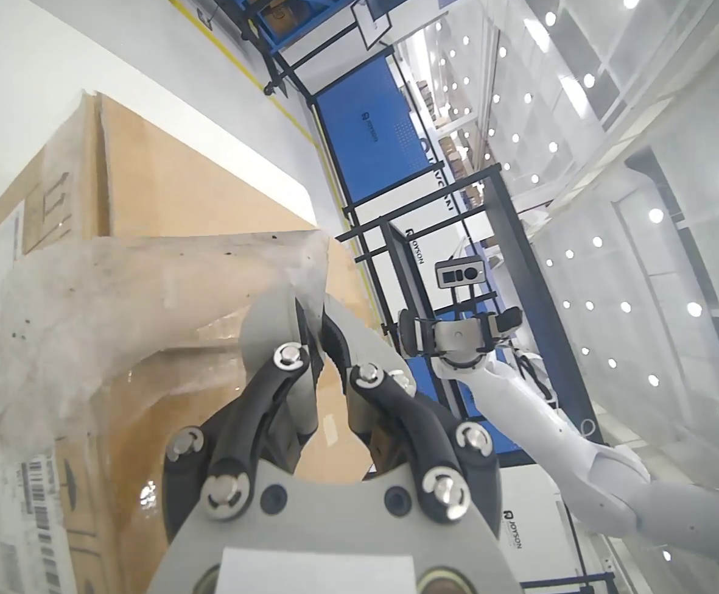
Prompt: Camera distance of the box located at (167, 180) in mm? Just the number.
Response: 145

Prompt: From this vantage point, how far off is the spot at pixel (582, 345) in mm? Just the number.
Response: 5132

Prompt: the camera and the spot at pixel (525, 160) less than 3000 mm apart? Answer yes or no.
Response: No

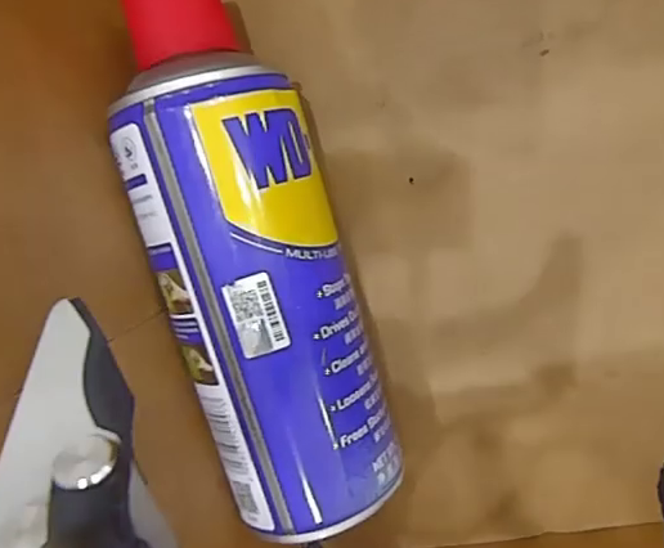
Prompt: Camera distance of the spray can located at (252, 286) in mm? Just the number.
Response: 197

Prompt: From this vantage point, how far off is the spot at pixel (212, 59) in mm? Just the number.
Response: 199

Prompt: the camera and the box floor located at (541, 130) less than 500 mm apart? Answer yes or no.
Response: Yes

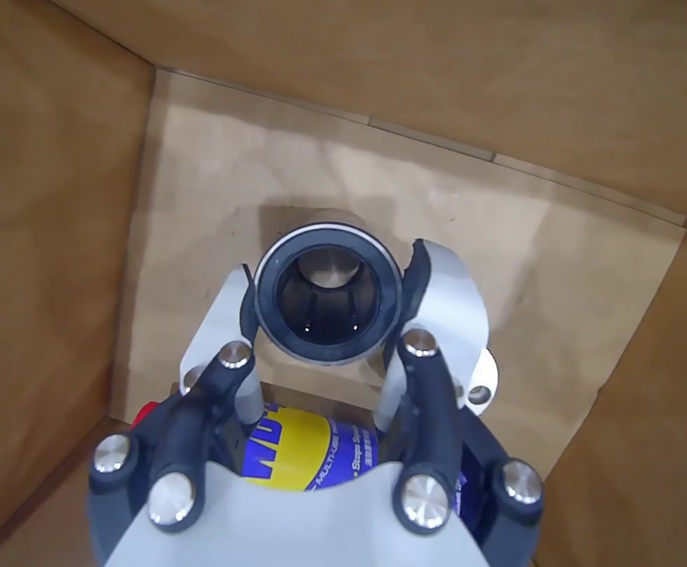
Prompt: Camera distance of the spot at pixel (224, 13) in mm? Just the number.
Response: 80

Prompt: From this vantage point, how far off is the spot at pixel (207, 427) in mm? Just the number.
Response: 73

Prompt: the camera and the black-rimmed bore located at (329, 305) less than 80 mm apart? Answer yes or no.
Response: No

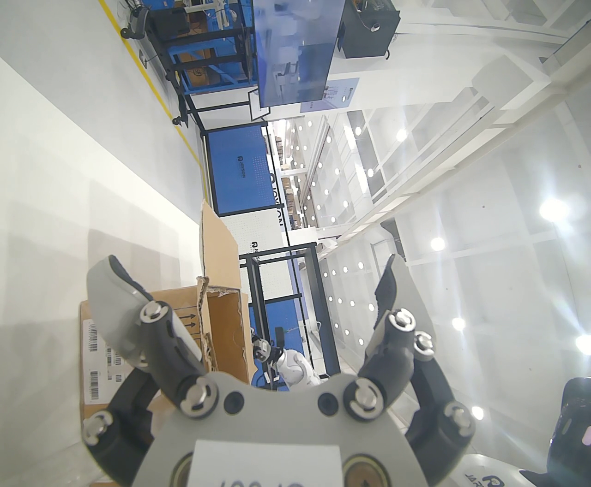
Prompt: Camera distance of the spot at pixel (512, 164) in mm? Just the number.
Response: 4318

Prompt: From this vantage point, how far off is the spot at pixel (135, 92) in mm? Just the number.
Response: 1700

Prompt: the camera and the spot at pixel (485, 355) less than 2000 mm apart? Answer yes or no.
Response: No

